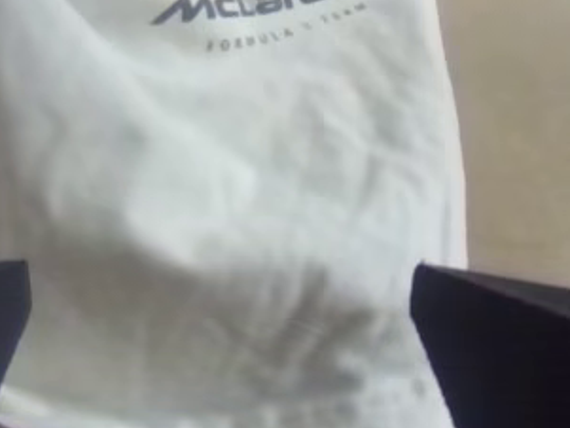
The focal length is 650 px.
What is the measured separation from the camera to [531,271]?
0.677ft

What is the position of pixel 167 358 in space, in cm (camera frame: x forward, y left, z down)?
(15.9, 2.8, 3.7)

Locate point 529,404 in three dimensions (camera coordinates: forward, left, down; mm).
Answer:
(79, -32, 25)

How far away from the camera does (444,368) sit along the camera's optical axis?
0.335 feet

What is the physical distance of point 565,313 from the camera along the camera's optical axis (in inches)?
2.86

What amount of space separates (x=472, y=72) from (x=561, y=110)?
0.038m

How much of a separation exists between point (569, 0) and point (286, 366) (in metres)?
0.204

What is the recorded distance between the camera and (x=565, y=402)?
0.236ft

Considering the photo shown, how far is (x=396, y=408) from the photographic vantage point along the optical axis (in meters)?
0.163

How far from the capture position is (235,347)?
0.526 ft

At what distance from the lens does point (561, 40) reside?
0.813 ft

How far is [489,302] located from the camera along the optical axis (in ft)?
0.290

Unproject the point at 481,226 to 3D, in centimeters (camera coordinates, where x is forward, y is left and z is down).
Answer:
(21.4, -6.6, 0.5)

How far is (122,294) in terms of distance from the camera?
0.156m

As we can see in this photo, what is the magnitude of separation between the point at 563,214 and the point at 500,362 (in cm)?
14.6
